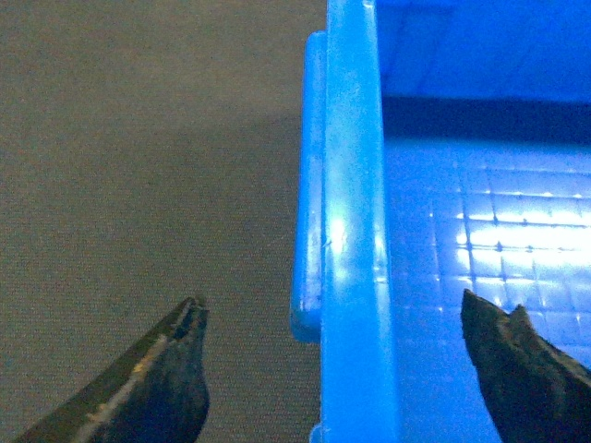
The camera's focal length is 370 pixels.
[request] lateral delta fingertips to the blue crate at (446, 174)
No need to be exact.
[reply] Right by 4in
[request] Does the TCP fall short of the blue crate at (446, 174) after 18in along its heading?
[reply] No
